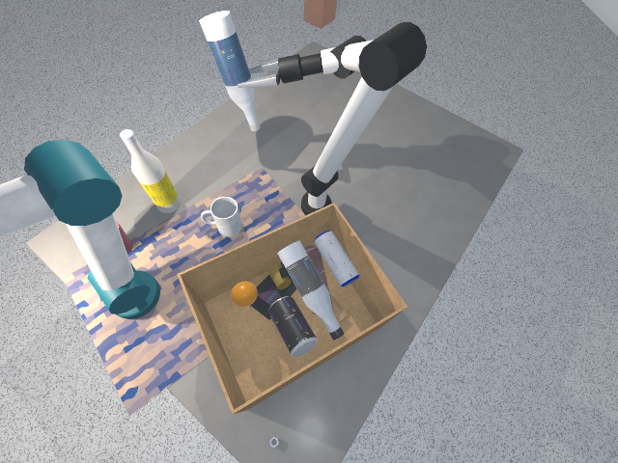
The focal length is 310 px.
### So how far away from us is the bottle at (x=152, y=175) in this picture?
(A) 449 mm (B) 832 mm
B

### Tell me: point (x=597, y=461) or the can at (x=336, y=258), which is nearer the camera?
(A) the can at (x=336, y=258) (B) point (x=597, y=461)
A

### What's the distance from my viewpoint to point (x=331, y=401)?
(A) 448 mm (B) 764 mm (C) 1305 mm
B

